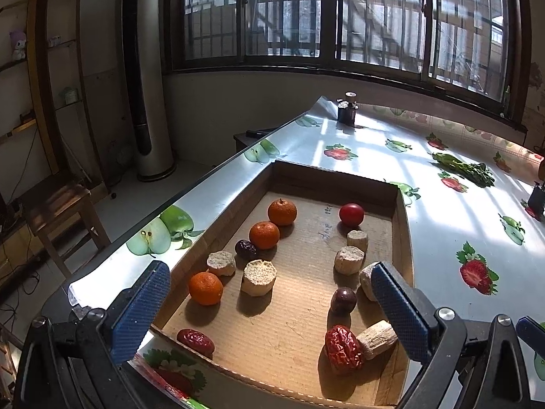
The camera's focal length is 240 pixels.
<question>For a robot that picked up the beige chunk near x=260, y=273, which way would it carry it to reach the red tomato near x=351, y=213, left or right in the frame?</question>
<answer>right</answer>
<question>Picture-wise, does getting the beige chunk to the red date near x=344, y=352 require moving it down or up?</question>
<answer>down</answer>
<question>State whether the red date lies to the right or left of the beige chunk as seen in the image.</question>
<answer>right</answer>
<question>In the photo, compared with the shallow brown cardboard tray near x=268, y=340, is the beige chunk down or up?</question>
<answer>up</answer>
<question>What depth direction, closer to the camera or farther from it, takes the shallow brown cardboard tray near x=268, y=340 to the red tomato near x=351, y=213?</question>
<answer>farther</answer>
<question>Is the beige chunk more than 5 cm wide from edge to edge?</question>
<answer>no</answer>
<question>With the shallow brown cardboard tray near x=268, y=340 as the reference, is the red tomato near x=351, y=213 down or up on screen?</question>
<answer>up</answer>
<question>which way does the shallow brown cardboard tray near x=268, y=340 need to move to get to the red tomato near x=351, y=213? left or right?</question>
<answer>right</answer>
